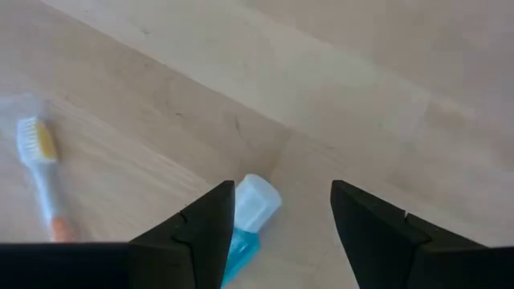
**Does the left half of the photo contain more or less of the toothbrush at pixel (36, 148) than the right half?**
more

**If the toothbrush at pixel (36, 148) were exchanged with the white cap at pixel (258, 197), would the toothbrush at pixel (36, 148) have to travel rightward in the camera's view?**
yes

